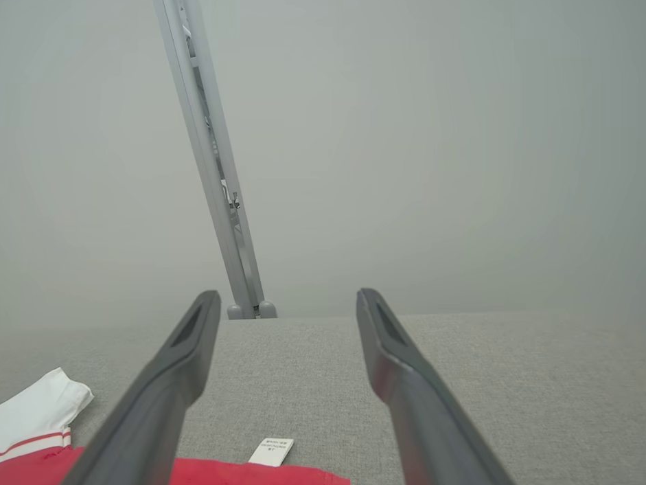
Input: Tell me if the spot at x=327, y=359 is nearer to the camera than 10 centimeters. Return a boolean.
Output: False
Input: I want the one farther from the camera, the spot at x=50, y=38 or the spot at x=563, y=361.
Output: The spot at x=50, y=38
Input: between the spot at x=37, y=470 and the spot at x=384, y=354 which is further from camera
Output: The spot at x=37, y=470
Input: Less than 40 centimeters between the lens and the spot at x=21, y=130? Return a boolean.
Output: False
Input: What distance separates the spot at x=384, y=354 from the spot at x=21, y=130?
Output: 95.4 centimeters
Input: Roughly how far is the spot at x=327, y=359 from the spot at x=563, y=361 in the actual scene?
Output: 21.6 centimeters
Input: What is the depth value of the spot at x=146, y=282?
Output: 78.0 centimeters
